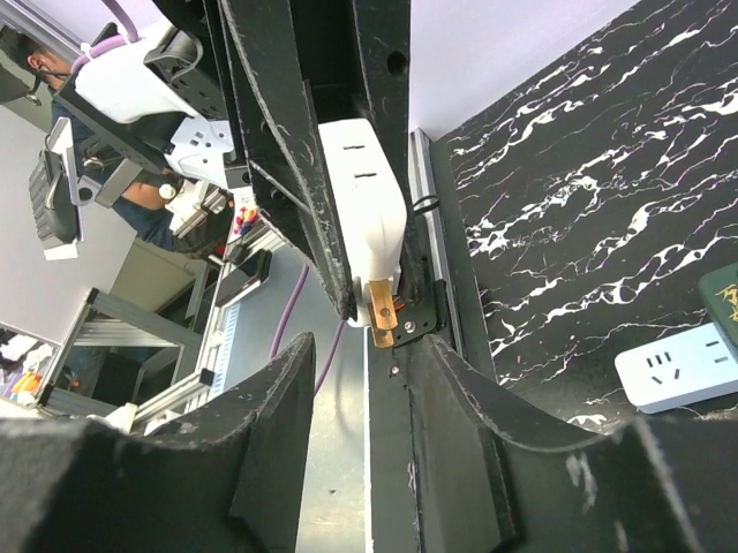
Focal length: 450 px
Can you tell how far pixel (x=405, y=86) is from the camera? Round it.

6in

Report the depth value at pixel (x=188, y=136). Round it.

19in

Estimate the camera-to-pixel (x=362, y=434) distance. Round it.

21in

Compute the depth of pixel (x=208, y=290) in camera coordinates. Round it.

109in

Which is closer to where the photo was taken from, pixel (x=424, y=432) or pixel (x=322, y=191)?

pixel (x=322, y=191)

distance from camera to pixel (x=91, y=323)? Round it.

87in

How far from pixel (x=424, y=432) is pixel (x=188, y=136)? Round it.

16in

